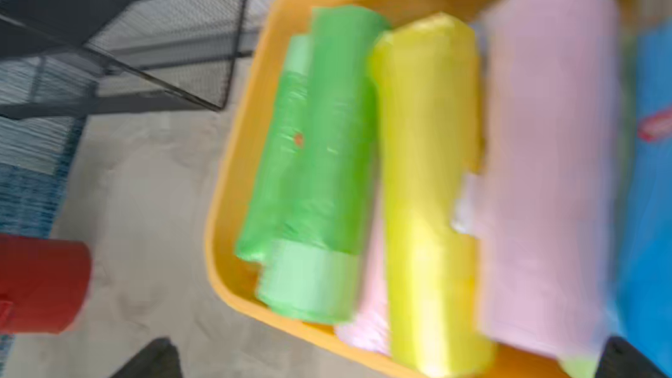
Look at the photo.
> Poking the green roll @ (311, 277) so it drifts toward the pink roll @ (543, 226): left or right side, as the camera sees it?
left
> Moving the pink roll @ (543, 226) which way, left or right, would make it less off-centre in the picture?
left
